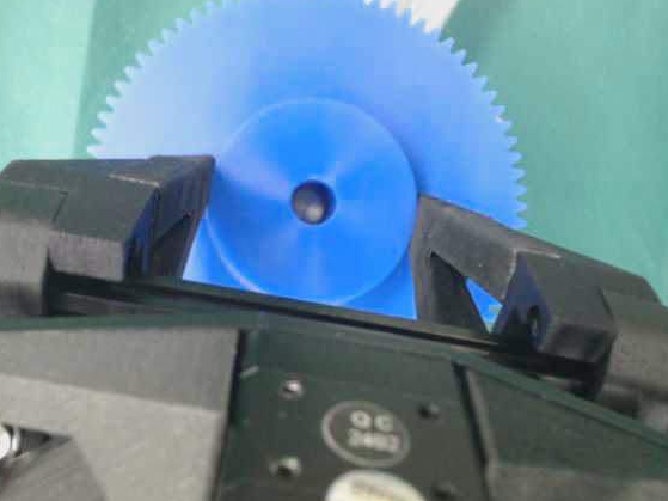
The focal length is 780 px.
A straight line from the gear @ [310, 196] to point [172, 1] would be five inches long.
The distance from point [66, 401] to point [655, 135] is eleven inches.
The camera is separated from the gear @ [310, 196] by seven inches.
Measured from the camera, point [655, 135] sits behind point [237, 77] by five inches.
